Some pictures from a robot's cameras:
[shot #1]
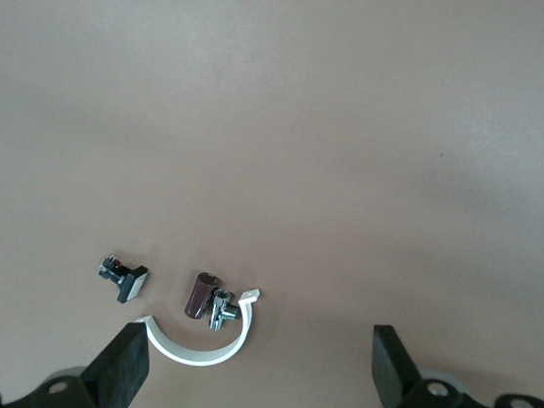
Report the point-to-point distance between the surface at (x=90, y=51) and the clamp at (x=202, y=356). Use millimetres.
Just about 453 mm.
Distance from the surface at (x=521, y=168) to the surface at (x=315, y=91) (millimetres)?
Approximately 272 mm.
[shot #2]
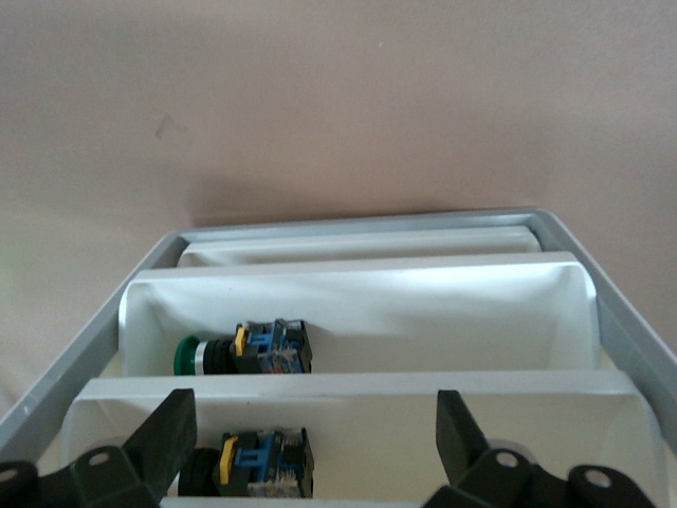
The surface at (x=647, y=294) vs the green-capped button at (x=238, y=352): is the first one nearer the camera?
no
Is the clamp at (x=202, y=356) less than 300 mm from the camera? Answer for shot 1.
no
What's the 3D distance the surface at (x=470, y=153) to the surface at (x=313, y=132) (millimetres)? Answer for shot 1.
196 mm or so.
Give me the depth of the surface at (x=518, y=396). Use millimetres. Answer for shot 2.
That's 167 mm.
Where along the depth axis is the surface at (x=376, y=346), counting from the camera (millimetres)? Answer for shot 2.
About 255 mm.
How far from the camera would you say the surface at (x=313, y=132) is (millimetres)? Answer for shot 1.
482 mm or so.
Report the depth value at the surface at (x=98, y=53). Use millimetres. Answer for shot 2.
That's 260 mm.
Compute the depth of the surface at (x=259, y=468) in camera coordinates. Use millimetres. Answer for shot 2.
Its depth is about 190 mm.
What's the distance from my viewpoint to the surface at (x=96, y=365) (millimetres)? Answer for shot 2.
The depth is 212 mm.
